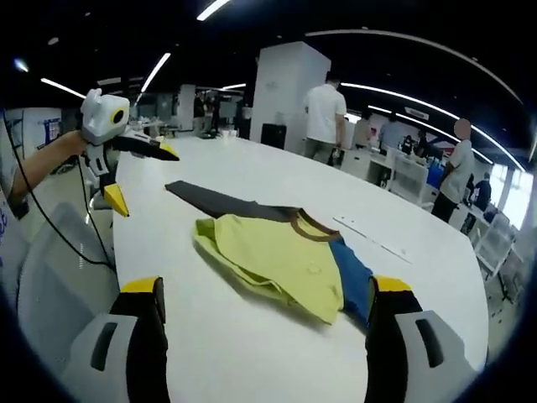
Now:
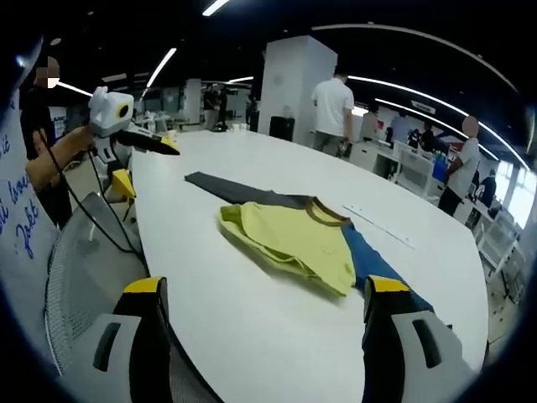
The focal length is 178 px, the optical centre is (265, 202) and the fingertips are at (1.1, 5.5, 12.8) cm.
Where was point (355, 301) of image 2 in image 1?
[342, 328]
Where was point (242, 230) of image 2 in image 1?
[216, 247]
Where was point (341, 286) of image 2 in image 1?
[326, 313]
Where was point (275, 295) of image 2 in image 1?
[251, 323]
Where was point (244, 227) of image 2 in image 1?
[218, 243]
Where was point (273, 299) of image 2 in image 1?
[246, 326]
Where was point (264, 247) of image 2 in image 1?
[238, 267]
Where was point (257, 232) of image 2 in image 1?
[231, 250]
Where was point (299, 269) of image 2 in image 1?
[276, 294]
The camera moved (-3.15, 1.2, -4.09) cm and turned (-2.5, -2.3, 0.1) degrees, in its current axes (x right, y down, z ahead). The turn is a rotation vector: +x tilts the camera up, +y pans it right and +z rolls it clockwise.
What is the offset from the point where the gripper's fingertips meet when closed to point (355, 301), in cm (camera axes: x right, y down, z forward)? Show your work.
In image 1: (342, 328)
Lens distortion: too large to triangulate
Depth by eye ≈ 25.5 cm
Right of the camera ≈ 16.1 cm
Down from the camera ≈ 17.9 cm
Offset = (right, down, depth) - fingertips = (16.1, 17.9, 25.5) - (1.1, 5.5, 12.8) = (15.0, 12.4, 12.7) cm
Is that point where the fingertips would close? no
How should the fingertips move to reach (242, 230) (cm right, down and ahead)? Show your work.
In image 1: (216, 247)
Lens distortion: too large to triangulate
Depth by eye ≈ 36.6 cm
Right of the camera ≈ -4.8 cm
Down from the camera ≈ 5.9 cm
Offset = (right, down, depth) - fingertips = (-4.8, 5.9, 36.6) - (1.1, 5.5, 12.8) = (-5.9, 0.4, 23.8) cm
Is that point where the fingertips would close? no
